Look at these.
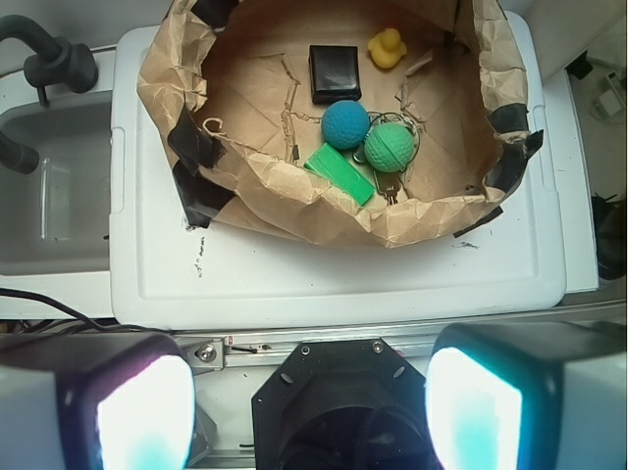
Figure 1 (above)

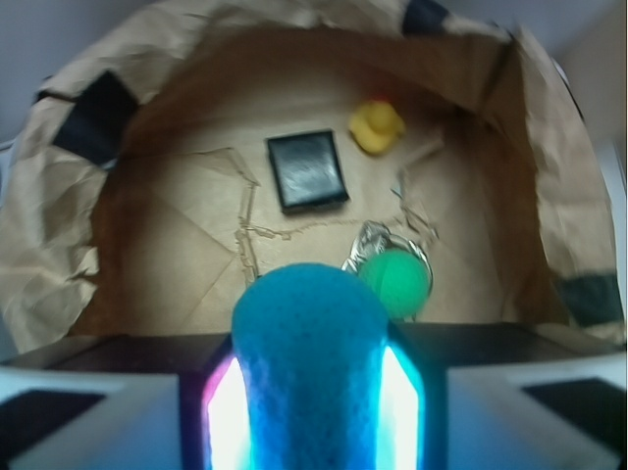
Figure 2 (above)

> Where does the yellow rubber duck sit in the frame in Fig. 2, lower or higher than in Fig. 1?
lower
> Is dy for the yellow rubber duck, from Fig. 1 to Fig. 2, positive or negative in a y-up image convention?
negative
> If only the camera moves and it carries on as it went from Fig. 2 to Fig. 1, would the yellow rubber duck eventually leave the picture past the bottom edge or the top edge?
the top edge
